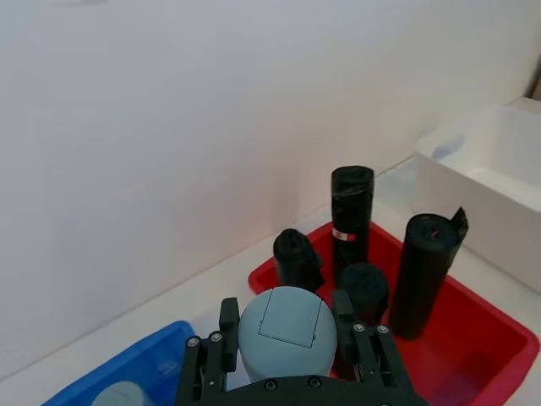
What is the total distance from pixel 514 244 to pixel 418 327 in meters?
0.162

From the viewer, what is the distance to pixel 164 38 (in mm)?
317

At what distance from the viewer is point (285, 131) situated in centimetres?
45.3

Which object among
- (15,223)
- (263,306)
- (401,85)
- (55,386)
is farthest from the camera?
(401,85)

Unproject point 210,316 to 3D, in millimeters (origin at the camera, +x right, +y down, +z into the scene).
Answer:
(-82, 157, 440)

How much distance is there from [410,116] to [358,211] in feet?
1.015

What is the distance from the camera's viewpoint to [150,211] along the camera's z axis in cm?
40.1

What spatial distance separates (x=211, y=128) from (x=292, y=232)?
6.50 inches

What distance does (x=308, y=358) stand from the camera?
160mm

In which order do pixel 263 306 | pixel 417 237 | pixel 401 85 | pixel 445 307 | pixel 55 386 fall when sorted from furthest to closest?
pixel 401 85
pixel 55 386
pixel 445 307
pixel 417 237
pixel 263 306

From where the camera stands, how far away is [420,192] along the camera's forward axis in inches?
19.58

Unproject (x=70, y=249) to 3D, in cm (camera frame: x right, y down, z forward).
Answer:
(-22.5, 5.7, 36.8)

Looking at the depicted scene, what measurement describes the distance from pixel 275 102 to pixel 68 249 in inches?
11.62

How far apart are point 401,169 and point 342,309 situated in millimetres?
515

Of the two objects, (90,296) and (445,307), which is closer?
(445,307)

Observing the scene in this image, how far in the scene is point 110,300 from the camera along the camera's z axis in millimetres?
432

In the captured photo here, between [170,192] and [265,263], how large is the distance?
14.4 cm

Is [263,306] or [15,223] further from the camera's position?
[15,223]

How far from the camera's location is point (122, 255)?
0.410m

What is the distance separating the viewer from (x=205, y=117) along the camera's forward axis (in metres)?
0.380

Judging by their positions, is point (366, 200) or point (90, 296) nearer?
point (366, 200)

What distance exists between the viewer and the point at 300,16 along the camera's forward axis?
0.382 metres

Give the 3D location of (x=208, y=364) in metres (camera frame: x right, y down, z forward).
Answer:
(-0.028, 0.074, 0.148)
